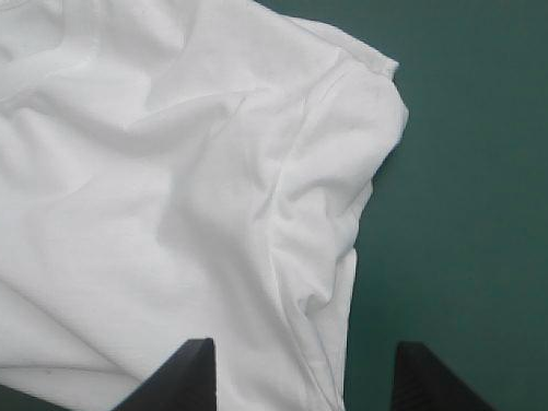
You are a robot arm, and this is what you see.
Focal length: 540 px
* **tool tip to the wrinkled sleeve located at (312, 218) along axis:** 19.1 cm
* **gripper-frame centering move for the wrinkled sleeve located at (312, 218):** right by 0.6 cm, then down by 2.6 cm
